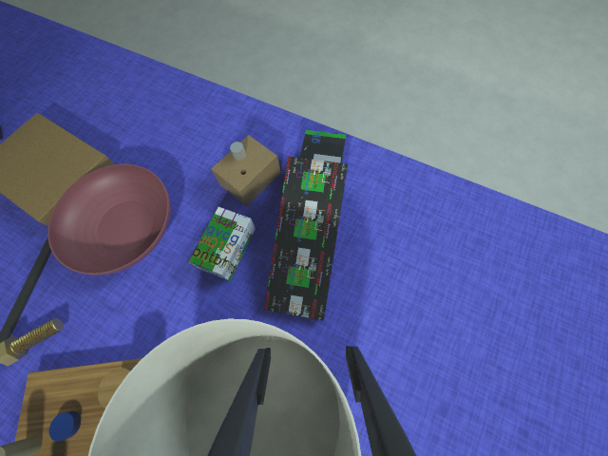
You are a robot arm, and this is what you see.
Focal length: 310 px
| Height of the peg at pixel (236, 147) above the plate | 1.6 cm |
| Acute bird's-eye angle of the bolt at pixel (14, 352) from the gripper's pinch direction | 30 deg |
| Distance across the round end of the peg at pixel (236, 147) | 1.6 cm |
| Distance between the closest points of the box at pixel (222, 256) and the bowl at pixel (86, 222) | 4.4 cm |
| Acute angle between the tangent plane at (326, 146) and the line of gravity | 90 deg |
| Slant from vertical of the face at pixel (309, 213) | 69 deg |
